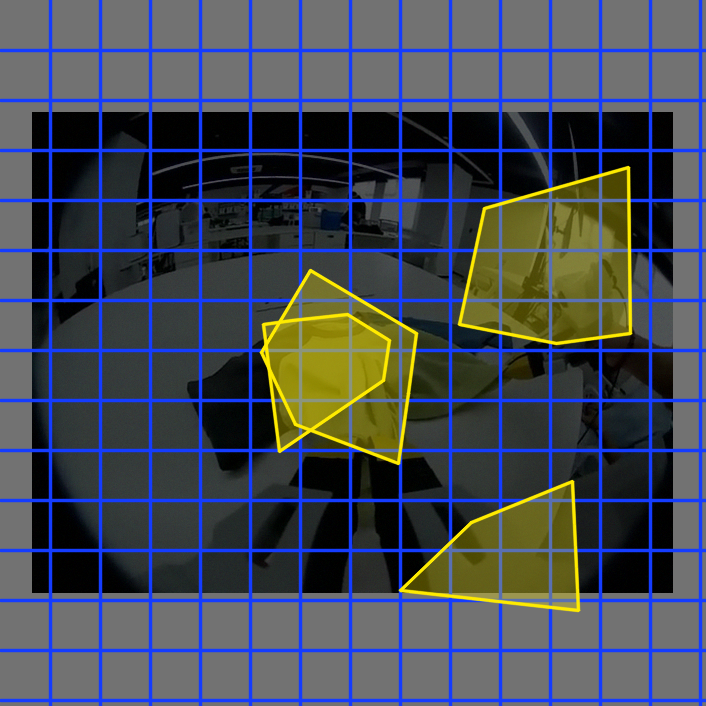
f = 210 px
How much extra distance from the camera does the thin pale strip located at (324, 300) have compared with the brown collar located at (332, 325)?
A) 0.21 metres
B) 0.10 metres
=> B
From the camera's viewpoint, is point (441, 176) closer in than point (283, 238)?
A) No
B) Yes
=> A
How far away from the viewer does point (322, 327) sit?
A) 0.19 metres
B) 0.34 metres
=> B
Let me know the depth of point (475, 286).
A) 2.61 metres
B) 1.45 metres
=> A
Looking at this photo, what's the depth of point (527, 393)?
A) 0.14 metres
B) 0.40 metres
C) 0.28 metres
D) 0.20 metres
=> C
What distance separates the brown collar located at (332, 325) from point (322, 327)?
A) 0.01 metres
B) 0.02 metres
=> B
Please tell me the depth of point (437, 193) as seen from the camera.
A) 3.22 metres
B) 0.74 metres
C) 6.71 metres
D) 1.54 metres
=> A
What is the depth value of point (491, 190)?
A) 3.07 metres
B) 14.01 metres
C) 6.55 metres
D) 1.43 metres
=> A
